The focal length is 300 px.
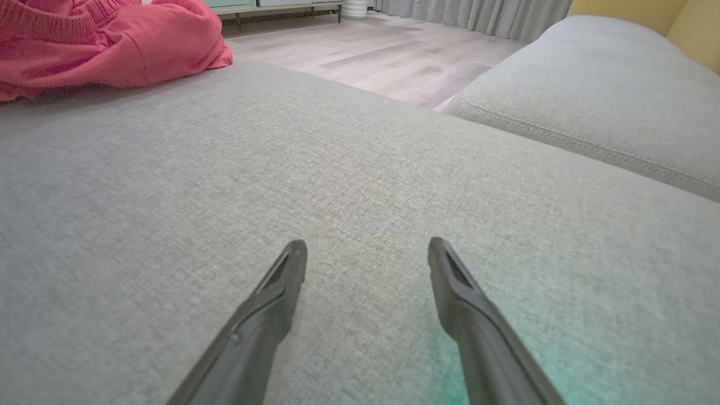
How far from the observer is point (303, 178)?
0.158 meters

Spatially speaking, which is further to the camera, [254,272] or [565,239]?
[565,239]

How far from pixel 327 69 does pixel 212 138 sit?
1602 millimetres

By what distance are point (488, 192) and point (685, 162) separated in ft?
1.154

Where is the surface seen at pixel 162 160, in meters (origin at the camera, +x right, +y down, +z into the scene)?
(-0.106, -0.022, 0.164)

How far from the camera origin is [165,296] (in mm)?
101

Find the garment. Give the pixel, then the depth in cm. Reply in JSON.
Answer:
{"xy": [79, 39], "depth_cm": 20.7}

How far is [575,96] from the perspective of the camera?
16.60 inches

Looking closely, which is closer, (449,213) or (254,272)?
(254,272)

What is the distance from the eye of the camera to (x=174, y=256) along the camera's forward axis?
114mm

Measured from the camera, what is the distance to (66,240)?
118 millimetres

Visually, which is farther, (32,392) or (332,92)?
(332,92)

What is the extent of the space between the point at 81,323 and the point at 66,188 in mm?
86

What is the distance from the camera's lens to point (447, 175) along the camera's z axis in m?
0.173

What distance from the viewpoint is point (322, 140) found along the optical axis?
19.4 cm

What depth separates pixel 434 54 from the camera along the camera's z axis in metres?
2.151

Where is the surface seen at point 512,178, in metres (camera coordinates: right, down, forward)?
(0.091, -0.014, 0.180)

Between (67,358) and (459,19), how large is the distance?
3811 millimetres
